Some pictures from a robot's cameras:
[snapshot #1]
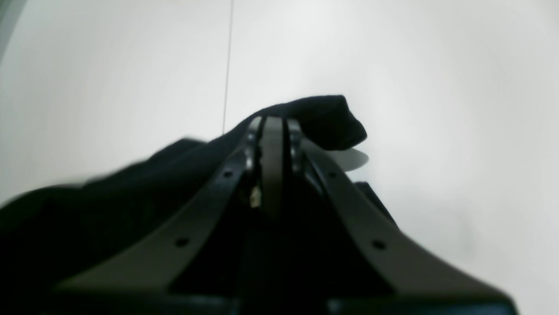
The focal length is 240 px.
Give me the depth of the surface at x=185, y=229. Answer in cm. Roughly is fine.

about 6 cm

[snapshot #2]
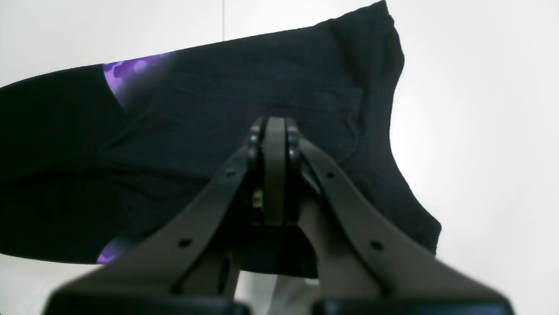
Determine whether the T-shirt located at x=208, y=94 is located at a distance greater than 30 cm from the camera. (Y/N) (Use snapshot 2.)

N

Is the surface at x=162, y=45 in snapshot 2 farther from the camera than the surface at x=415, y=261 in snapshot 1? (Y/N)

Y

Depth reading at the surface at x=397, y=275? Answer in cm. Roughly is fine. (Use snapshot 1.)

about 5 cm

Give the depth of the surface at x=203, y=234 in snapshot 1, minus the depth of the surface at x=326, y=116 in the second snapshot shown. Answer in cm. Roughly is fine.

-12 cm

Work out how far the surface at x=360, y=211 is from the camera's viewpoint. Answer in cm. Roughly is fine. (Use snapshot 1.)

about 7 cm

